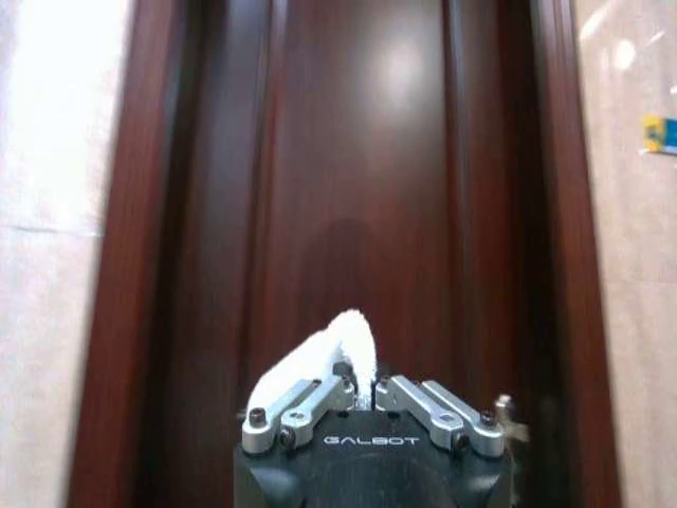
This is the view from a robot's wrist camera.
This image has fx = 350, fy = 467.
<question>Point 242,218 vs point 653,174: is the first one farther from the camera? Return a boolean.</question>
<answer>false</answer>
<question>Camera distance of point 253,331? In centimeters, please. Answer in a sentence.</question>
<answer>The distance from the camera to point 253,331 is 40.3 cm.</answer>
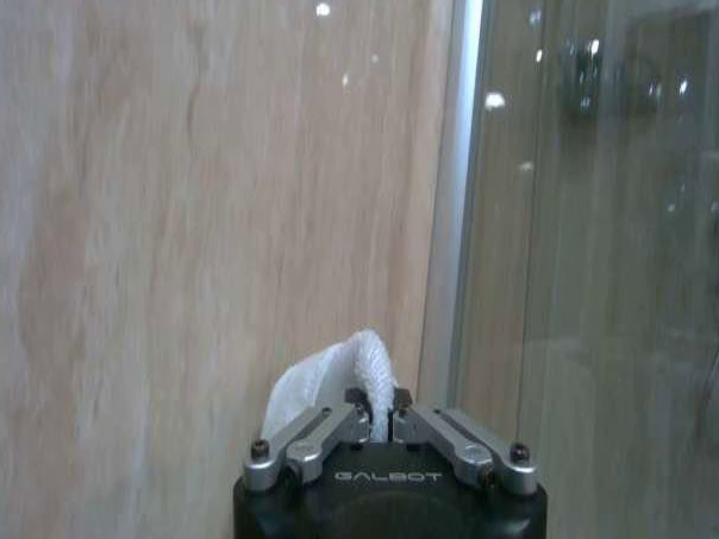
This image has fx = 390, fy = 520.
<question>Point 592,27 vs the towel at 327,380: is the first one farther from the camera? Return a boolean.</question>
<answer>true</answer>
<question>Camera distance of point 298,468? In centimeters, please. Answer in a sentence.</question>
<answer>The distance from the camera to point 298,468 is 12.4 cm.</answer>
